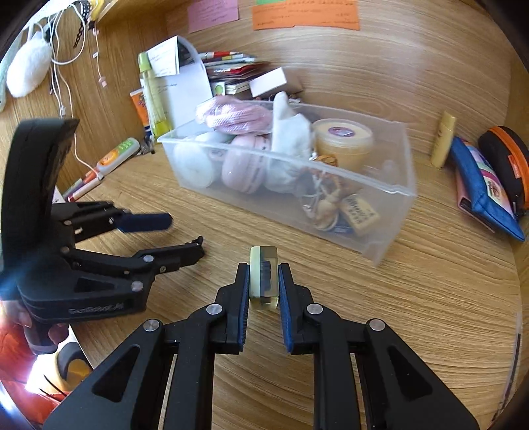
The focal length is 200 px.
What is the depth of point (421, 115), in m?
0.25
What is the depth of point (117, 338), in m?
0.12
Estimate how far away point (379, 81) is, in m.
0.25
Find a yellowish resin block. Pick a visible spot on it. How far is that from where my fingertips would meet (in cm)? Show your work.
Where the fingertips would meet: pixel (263, 276), depth ~ 12.9 cm
Yellowish resin block: pixel (263, 276), depth ~ 11.2 cm
Ahead = object depth - fingertip depth = 11.2 - 12.9 = -1.7 cm
Right of the fingertips ~ 0.0 cm
Down from the fingertips ~ -0.5 cm
Total distance = sqrt(ahead**2 + right**2 + down**2) = sqrt((-1.7)**2 + 0.0**2 + (-0.5)**2) = 1.8 cm
